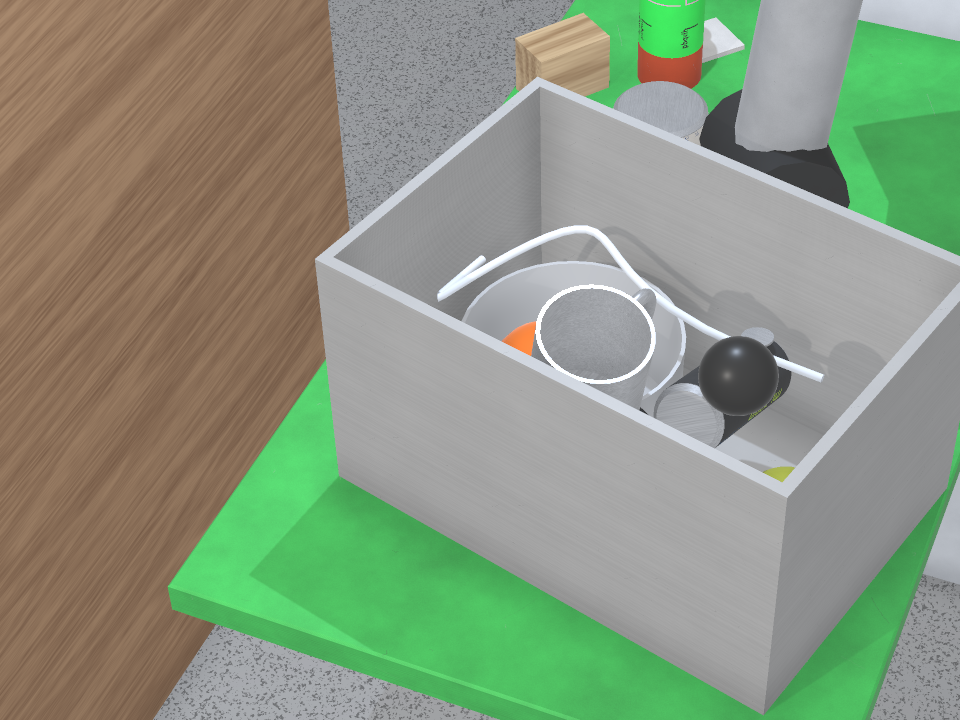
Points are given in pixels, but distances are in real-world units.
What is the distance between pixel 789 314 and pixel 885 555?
0.192 m

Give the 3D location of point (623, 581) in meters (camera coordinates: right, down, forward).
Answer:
(0.099, 0.152, 1.426)

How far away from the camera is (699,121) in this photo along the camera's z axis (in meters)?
1.837

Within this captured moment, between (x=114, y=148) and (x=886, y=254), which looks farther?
(x=114, y=148)

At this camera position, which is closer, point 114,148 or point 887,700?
point 114,148

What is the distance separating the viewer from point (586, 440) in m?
1.357

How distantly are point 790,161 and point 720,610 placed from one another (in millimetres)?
391

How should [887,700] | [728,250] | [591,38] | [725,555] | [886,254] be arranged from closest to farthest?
1. [725,555]
2. [886,254]
3. [728,250]
4. [591,38]
5. [887,700]

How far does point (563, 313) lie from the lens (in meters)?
1.429

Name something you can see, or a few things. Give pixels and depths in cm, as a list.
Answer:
- coin (760, 335): 150.6 cm
- block (565, 56): 188.0 cm

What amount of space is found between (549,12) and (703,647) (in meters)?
2.078

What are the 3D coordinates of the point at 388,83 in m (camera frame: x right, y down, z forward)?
(-0.142, -0.430, 3.219)

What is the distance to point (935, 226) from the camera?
1.777 m

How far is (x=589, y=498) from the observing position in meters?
1.393

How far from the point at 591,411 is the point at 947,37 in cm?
81.4

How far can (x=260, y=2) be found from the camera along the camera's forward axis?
2.138 meters

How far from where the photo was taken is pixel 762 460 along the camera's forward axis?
1.581m

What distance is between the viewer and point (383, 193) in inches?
119.08
